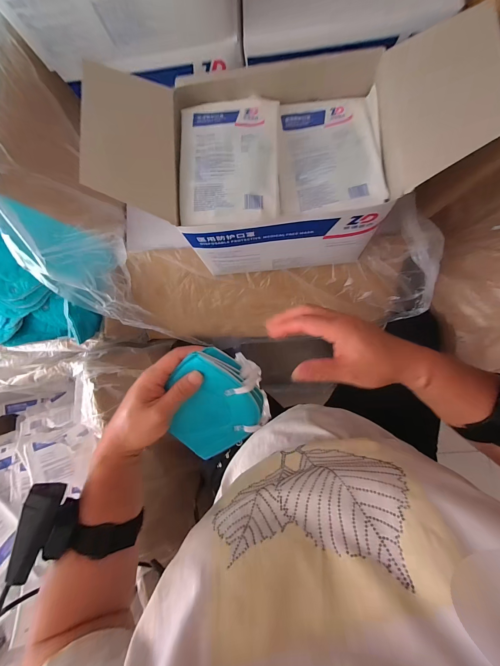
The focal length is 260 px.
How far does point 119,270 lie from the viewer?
18.86 inches

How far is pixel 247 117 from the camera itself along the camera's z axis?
0.340m

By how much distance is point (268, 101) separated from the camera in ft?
1.119

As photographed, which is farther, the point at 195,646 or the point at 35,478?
the point at 35,478

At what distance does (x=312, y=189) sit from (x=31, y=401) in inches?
31.90

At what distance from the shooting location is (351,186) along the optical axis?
0.337 metres

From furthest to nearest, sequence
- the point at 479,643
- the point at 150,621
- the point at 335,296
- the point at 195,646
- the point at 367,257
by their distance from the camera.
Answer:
the point at 335,296
the point at 367,257
the point at 150,621
the point at 195,646
the point at 479,643

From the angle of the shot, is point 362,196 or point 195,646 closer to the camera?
point 195,646

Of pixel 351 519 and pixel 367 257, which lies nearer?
pixel 351 519

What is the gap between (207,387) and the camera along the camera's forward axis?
0.274 meters

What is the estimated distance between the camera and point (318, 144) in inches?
13.81

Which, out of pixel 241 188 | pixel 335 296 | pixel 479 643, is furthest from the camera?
pixel 335 296

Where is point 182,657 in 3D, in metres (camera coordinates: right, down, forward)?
(-0.040, 0.194, 0.157)

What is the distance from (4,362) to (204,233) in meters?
0.531

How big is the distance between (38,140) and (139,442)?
0.438 metres

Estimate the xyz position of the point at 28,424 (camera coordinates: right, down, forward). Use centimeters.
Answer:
(-50.8, 21.1, 60.3)

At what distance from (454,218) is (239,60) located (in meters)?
0.474

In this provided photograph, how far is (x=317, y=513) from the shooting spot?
0.715 feet

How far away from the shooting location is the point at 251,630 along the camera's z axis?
0.543 feet

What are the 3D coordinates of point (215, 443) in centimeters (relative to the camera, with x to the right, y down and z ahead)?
(-4.0, 12.9, 30.6)

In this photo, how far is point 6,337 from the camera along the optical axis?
53.7cm

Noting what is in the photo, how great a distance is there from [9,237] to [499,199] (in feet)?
2.532

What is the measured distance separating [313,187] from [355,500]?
0.353 meters
